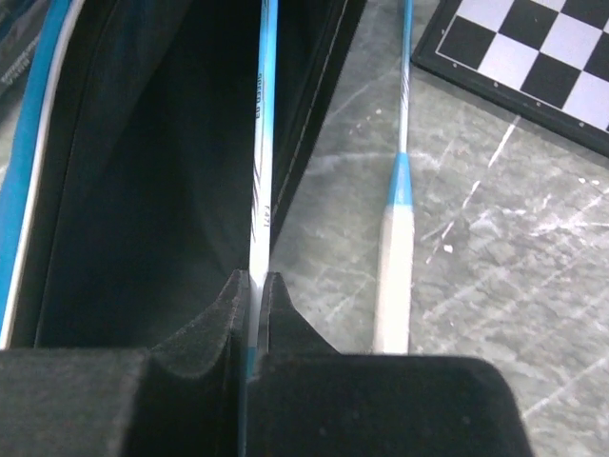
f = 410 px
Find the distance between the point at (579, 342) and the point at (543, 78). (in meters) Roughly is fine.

That's roughly 0.21 meters.

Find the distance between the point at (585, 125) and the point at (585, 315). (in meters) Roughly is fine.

That's roughly 0.15 meters.

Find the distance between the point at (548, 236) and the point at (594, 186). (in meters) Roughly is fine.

That's roughly 0.06 meters.

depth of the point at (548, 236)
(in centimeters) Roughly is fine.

Estimated at 35 centimeters.

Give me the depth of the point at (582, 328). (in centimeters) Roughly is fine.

I'd estimate 34 centimeters.

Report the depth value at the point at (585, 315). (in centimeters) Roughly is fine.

Estimated at 34 centimeters.

